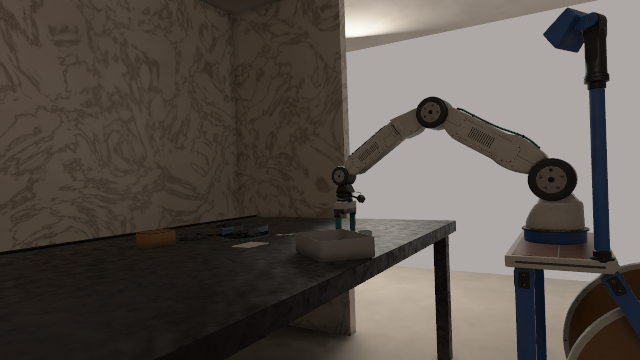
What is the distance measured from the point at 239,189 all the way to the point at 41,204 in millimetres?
1399

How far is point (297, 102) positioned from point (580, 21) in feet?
6.803

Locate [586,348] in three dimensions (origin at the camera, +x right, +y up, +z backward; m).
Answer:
(0.664, -0.420, -1.036)

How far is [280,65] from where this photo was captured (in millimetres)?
2980

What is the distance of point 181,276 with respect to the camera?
119.8 centimetres

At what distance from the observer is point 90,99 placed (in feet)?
7.309

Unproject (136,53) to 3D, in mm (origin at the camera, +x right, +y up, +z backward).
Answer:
(-1093, 754, -2476)

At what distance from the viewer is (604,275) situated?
3.218 ft

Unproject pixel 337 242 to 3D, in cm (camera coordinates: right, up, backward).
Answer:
(5.6, -19.8, -131.9)

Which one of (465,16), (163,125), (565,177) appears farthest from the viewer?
(465,16)

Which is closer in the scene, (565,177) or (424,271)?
(565,177)

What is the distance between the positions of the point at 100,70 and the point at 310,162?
4.490 feet

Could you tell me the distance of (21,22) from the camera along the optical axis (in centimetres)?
195.4

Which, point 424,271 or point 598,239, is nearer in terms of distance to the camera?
point 598,239

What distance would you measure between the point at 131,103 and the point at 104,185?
51.0cm

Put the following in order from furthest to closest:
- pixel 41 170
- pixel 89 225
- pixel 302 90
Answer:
pixel 302 90 → pixel 89 225 → pixel 41 170

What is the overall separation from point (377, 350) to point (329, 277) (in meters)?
1.610

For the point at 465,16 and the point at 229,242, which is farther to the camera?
the point at 465,16

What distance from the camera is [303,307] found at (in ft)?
3.271

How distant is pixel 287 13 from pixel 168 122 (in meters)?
1.132

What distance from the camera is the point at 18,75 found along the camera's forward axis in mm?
1936

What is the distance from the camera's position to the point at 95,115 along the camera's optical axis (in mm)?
2249

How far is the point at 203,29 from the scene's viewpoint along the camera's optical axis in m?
2.945
